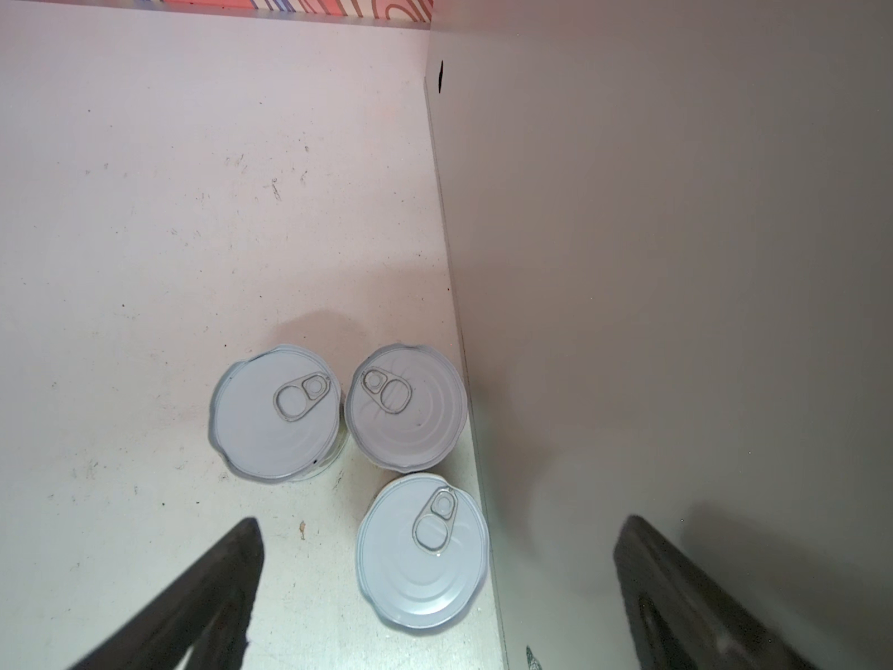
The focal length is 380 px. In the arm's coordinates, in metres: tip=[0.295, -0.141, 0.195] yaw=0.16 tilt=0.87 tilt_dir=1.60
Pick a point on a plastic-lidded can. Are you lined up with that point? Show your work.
Plastic-lidded can: at (425, 536)
Spot straight below the gripper: (397, 518)
Offset right in the picture ≈ 0.016 m
Offset up in the picture ≈ -0.009 m
Picture right, in the arm's axes = (cos(yaw), sin(yaw)) = (cos(0.16), sin(0.16)) = (0.987, 0.159)
Picture up, in the arm's axes = (-sin(yaw), cos(yaw)) = (-0.159, 0.987)
Move = offset right × picture right + offset up × picture up = 0.016 × (0.987, 0.159) + (-0.009) × (-0.159, 0.987) = (0.017, -0.006) m
Goal = tip + move = (0.295, -0.141) + (0.017, -0.006) = (0.312, -0.147) m
Length of the move = √(0.017² + (-0.006)²) = 0.018 m
Lined up (within 0.02 m)? 0.018 < 0.02, so yes
